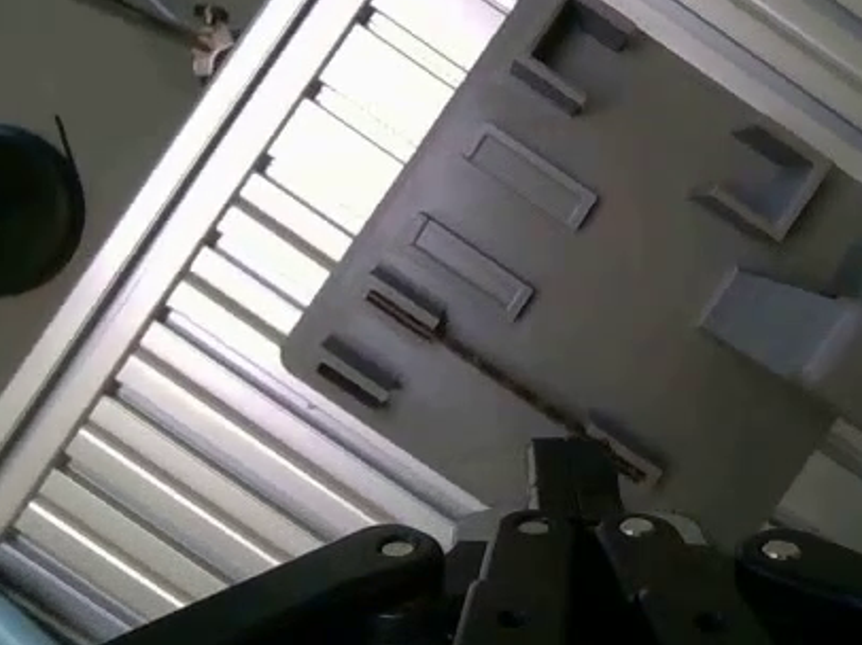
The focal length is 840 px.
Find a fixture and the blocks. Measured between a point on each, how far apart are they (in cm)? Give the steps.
Fixture: pixel (667, 225), depth ≈ 35.9 cm
Blocks: pixel (818, 329), depth ≈ 23.6 cm
Gap in the image plane ≈ 3.3 cm
Depth gap = 35.9 − 23.6 = 12.3 cm
Straight-line distance = √(gap in the image plane² + depth gap²) = √(3.3² + 12.3²) = 12.7 cm
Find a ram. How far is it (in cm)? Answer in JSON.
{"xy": [519, 391], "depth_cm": 35.5}
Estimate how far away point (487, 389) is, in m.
0.359
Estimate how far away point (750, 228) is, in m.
0.341
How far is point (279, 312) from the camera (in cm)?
36.6
